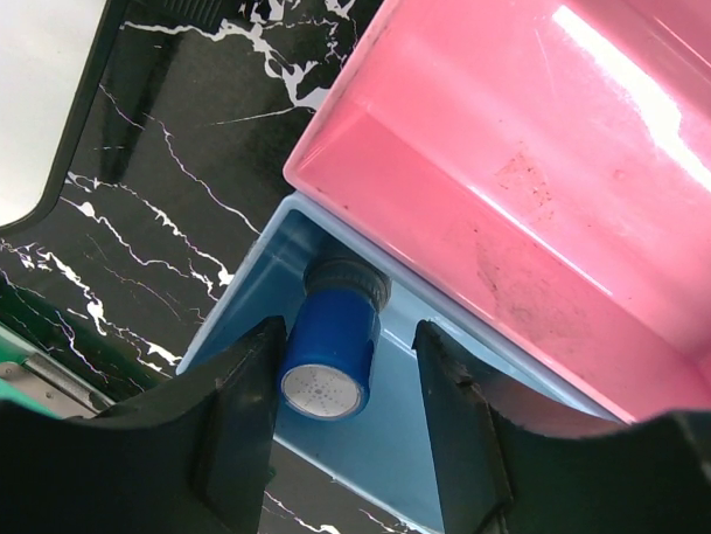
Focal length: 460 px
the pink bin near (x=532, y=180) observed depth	0.151 m.
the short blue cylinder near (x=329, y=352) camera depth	0.116 m.
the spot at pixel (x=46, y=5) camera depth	0.125 m.
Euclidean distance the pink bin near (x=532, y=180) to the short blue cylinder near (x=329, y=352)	0.090 m.
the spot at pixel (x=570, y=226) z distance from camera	0.156 m.
